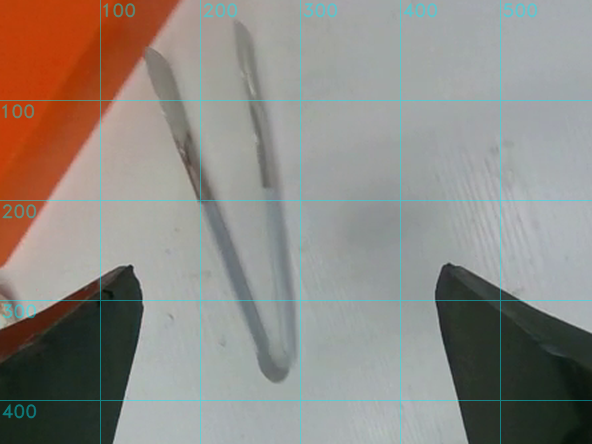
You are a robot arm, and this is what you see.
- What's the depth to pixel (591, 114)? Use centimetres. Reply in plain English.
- About 36.6 centimetres from the camera.
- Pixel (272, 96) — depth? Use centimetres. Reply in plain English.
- The depth is 40.7 centimetres.
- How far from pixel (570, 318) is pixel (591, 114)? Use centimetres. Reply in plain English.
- ~13.2 centimetres
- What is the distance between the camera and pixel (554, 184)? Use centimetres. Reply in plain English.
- Somewhere near 37.1 centimetres.
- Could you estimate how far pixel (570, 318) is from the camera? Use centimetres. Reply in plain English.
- Its depth is about 37.0 centimetres.
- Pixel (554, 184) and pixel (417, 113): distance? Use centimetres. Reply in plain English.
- Straight line: 10.0 centimetres.
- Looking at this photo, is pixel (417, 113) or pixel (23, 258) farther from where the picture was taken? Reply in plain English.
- Pixel (23, 258) is the more distant one.
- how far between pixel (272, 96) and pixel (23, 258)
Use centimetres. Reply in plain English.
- Roughly 23.1 centimetres.
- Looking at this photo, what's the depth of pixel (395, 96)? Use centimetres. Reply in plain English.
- Maybe 39.0 centimetres.
